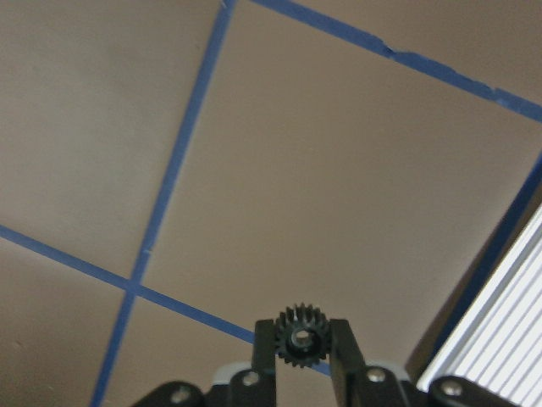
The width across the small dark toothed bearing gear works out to 0.02 metres.
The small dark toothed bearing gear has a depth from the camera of 0.14 metres.
